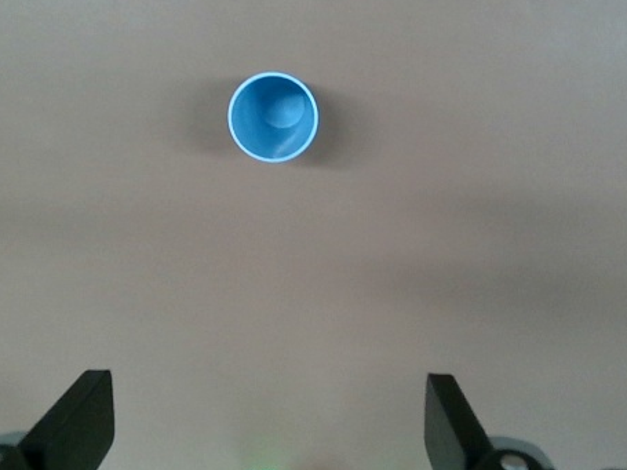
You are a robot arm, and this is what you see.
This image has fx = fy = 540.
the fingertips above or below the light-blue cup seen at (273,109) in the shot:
below
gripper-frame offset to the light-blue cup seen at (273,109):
23 mm left, 98 mm up, 414 mm forward
